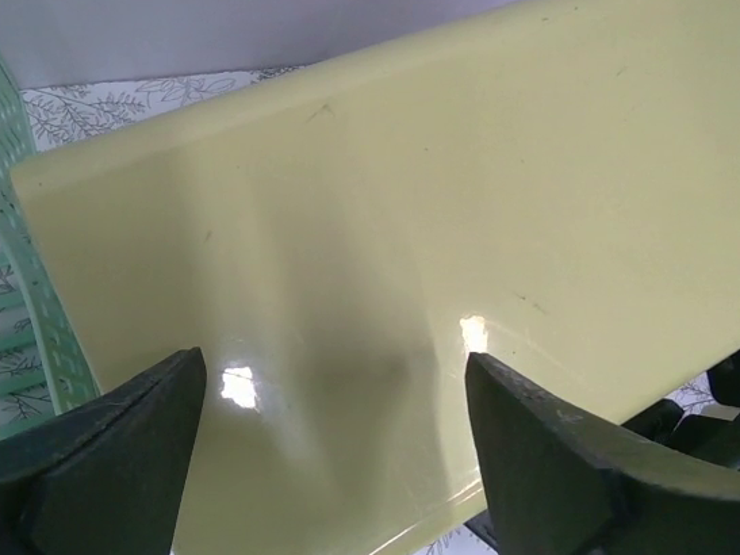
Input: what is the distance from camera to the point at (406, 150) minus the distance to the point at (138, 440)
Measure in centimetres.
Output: About 8.1 cm.
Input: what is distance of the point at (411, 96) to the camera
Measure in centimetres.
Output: About 18.3 cm.
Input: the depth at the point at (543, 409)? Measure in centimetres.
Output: It's about 10.3 cm away.
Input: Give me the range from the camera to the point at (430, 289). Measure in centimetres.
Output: I'd estimate 17.5 cm.
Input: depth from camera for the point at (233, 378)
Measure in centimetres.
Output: The point at (233, 378) sits about 15.4 cm away.
